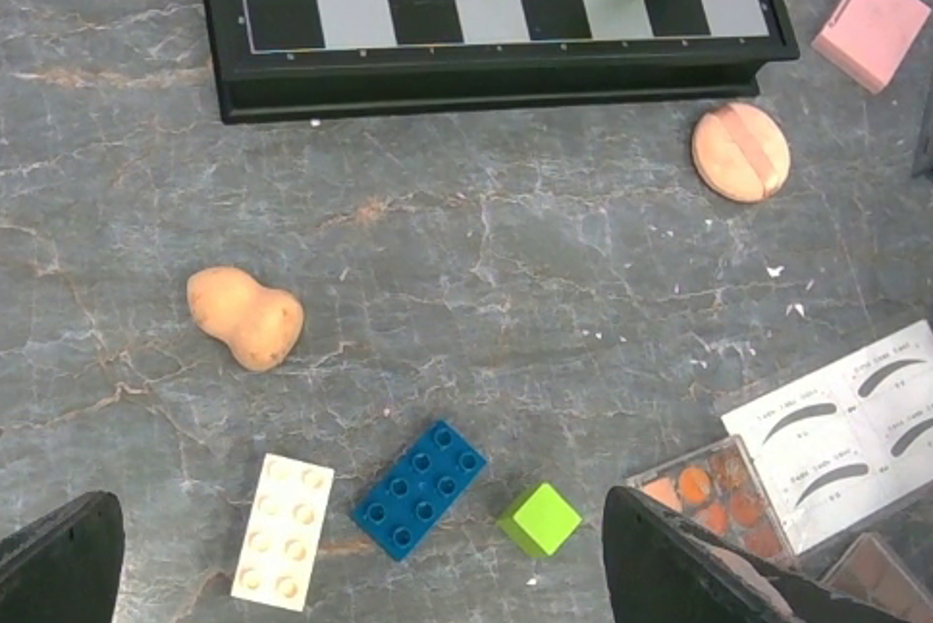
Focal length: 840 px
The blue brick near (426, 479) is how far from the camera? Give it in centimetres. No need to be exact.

39 cm

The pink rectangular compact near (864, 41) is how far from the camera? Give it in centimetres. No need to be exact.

50 cm

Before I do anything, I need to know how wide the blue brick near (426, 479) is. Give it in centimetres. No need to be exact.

3 cm

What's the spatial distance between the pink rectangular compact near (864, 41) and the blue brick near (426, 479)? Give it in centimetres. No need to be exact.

39 cm

